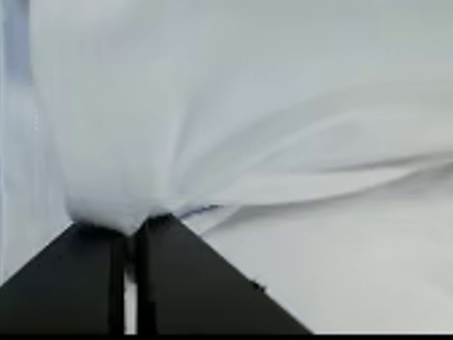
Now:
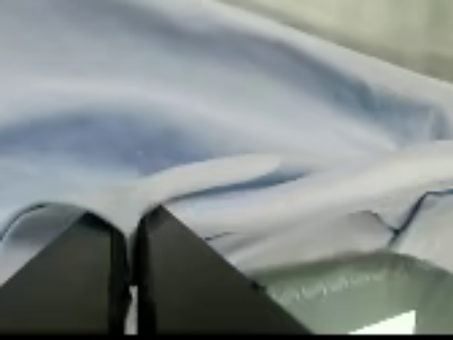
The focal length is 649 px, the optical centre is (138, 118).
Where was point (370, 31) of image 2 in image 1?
out of view
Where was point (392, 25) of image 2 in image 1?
out of view
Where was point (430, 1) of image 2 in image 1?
out of view
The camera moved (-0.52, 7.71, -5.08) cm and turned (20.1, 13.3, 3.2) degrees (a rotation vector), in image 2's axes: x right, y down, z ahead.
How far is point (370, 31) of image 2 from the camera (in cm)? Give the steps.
Same point in image 1: out of view, so can't triangulate
Estimated depth: about 51.0 cm
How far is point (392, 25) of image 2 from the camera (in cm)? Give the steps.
Same point in image 1: out of view, so can't triangulate
Estimated depth: about 53.5 cm
